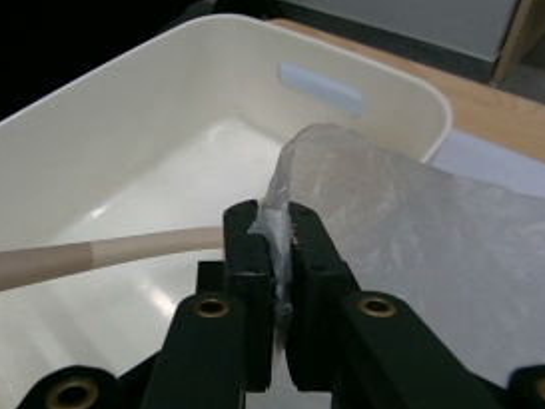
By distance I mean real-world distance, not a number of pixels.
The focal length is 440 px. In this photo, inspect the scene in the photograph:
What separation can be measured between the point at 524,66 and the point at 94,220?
150.6 centimetres

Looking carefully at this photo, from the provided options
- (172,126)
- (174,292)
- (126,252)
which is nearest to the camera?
(126,252)

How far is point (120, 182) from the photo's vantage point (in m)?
0.323

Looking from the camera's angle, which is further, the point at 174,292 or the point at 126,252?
the point at 174,292

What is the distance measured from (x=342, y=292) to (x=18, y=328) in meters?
0.251

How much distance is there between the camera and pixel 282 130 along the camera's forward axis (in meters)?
0.339

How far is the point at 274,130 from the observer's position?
13.58 inches

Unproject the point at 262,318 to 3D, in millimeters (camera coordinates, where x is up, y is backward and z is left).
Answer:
(-21, -79, 2)

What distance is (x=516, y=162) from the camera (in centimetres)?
32.6

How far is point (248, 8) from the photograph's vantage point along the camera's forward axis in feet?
4.594

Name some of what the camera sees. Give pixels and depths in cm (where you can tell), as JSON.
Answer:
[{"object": "white bin", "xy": [132, 116], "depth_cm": 30.4}, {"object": "clear plastic bag", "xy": [482, 256]}]

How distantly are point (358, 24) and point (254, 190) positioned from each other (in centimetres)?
140.9

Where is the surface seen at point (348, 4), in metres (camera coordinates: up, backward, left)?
(0.684, -1.518, -0.256)

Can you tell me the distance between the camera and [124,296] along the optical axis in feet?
0.867

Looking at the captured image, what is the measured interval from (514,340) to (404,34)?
4.654ft

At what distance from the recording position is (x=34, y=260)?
187mm

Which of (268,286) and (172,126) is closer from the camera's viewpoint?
(268,286)

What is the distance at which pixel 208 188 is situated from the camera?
0.321 metres
